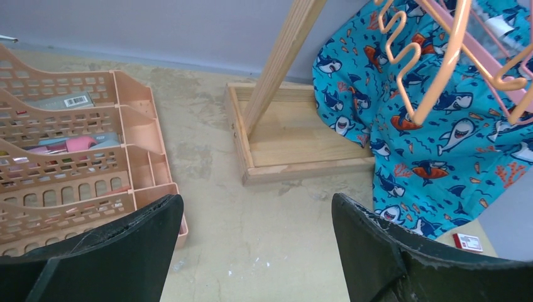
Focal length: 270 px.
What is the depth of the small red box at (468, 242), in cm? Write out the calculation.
Physical size ≈ 7.4 cm
Edge pixels: (453, 239), (481, 245)
Apparent size = √((481 − 453)² + (245 − 239)²) = 29 px
Distance = focal length × physical size ÷ apparent size = 270 × 7.4 ÷ 29 = 68.9 cm
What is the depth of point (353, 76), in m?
0.707
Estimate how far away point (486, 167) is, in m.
0.452
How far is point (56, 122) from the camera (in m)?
0.436
